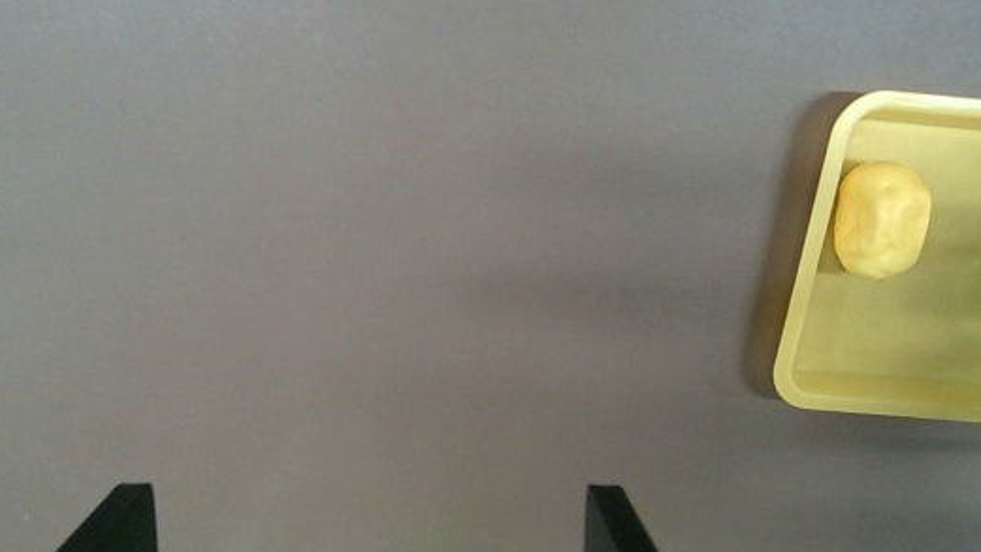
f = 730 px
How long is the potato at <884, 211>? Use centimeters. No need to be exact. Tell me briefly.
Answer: around 9 centimeters
